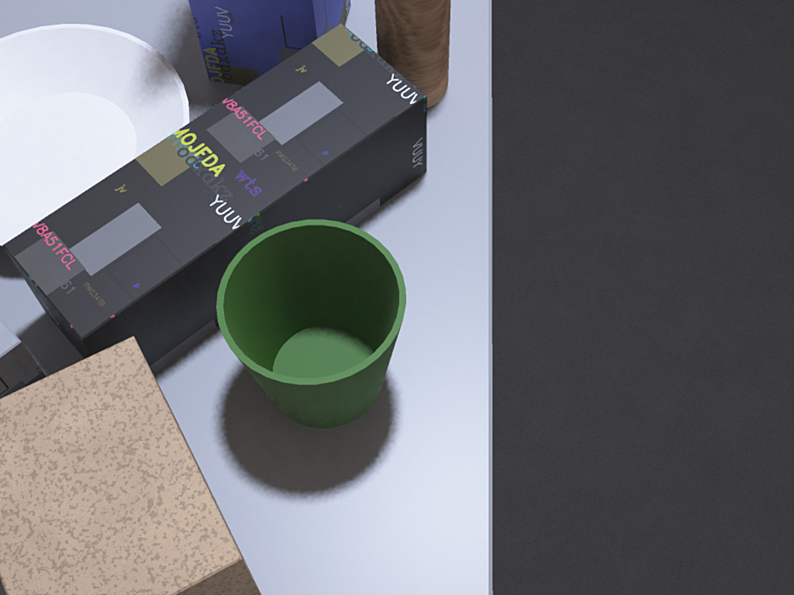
Measured from the camera, the cup near 314,318 is 21 inches away.
The distance from the camera to the box near 223,196 comes out to 20 inches.
The depth of pixel 339,423 is 20 inches.
